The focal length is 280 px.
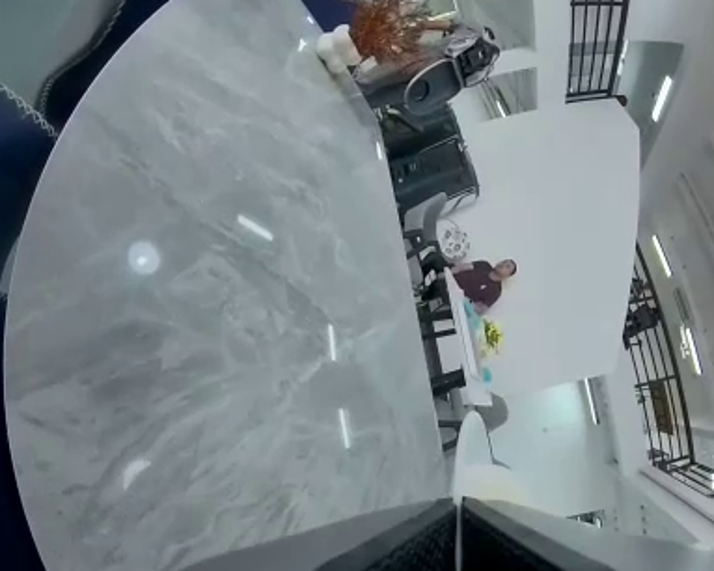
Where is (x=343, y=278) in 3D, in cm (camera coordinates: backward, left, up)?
(-43.9, 1.9, 1.0)

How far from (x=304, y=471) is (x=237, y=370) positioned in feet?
0.365

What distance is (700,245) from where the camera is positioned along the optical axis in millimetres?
3176

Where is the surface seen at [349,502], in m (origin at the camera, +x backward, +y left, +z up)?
(-0.256, 0.023, -0.231)

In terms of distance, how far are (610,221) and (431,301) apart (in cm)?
243.2

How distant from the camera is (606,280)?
93.72 inches

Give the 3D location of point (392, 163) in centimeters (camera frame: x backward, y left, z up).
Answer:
(-347.7, -36.7, 149.3)

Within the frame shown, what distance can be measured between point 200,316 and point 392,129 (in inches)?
142.29

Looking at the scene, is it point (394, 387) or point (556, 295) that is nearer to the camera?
point (394, 387)

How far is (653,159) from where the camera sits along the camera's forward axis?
361.2 cm

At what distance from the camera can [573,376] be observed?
231.7cm

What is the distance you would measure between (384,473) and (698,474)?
5063mm

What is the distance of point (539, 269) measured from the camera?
2787 mm

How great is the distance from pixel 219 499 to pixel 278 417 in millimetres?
89

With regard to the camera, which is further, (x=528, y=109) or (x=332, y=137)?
(x=528, y=109)

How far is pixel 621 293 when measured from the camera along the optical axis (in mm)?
2260

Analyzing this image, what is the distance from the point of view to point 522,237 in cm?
299.1

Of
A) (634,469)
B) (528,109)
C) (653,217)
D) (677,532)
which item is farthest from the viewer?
(653,217)

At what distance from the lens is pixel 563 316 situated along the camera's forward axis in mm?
2520

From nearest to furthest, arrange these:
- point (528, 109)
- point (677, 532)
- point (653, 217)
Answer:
1. point (677, 532)
2. point (528, 109)
3. point (653, 217)

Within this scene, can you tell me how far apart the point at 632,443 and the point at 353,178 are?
496.2 cm

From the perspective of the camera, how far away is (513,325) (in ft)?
9.055

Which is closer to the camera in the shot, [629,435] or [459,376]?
[459,376]
